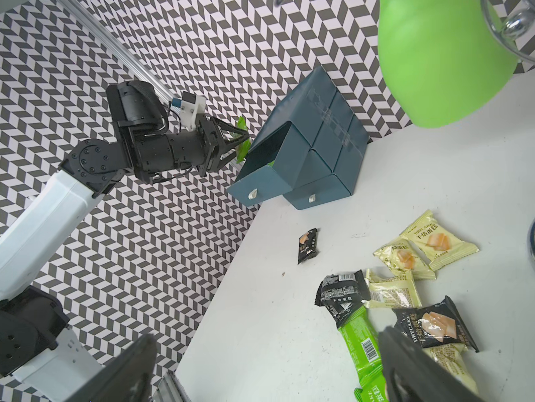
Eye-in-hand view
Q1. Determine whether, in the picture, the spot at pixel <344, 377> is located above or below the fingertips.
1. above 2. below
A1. 2

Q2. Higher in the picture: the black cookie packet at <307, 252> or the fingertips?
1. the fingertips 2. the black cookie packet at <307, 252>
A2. 2

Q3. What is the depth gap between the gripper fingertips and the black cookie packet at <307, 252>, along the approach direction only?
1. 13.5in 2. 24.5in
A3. 1

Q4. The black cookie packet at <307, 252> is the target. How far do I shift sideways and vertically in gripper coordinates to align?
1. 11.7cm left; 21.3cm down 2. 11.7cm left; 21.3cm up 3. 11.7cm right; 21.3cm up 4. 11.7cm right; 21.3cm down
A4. 4

